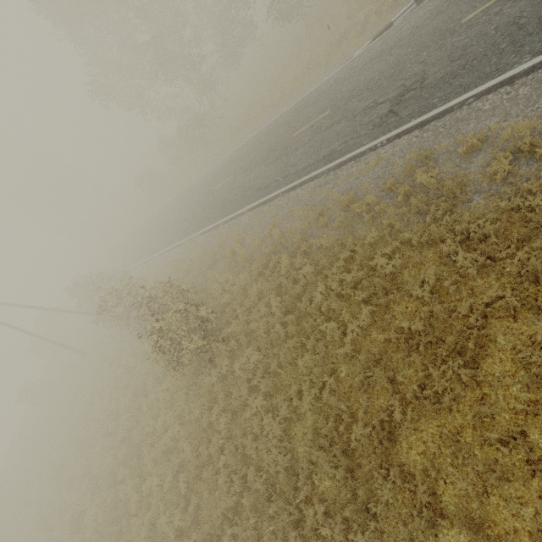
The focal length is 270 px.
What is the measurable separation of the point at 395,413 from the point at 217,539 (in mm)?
6272

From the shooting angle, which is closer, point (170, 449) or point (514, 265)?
point (514, 265)

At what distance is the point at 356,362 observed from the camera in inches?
261

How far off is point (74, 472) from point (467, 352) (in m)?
19.6

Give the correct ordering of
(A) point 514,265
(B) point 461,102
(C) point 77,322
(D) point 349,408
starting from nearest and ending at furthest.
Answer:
(A) point 514,265, (D) point 349,408, (B) point 461,102, (C) point 77,322

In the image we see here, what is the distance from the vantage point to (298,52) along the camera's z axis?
760 inches

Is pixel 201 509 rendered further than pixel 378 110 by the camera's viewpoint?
No

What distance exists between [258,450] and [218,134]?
25.2 metres

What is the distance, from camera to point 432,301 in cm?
625

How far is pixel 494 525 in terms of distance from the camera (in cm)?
422

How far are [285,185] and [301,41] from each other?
15.5 meters

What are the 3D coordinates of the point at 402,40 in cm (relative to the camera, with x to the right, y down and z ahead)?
(539, -945, 1110)

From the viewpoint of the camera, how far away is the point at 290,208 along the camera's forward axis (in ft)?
38.0

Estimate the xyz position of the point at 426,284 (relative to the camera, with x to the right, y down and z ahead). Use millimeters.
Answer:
(3524, 317, 6145)

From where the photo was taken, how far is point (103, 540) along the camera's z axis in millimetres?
10422

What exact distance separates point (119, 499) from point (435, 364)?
518 inches

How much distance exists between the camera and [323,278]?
29.5 ft

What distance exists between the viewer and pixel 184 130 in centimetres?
2658

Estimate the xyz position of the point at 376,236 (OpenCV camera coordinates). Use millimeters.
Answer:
(3100, -1009, 7969)

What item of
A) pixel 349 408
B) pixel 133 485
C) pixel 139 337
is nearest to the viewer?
pixel 349 408

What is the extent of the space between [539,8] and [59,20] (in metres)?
33.2

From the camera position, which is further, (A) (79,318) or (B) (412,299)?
(A) (79,318)
